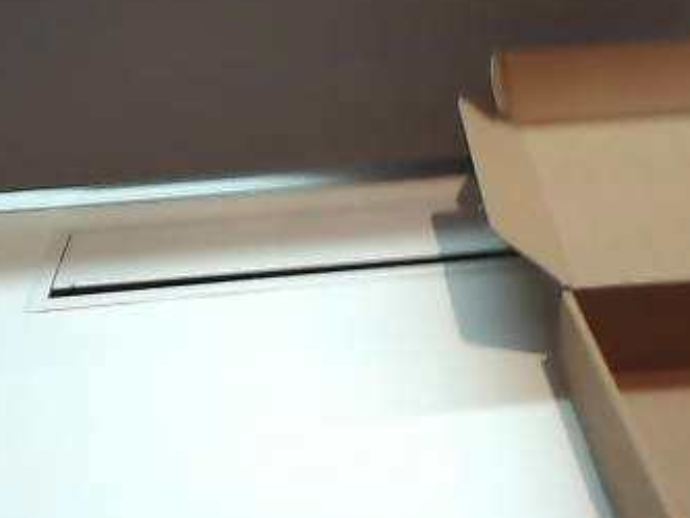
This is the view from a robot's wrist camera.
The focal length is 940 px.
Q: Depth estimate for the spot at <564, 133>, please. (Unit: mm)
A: 661 mm.
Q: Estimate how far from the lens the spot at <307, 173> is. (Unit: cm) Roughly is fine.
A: 79 cm.
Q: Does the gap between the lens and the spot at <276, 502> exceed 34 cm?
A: Yes.
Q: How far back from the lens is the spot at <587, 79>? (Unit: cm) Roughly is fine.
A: 68 cm.
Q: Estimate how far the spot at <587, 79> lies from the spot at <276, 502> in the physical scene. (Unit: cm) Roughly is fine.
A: 38 cm.
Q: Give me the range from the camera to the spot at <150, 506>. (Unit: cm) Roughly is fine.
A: 49 cm.
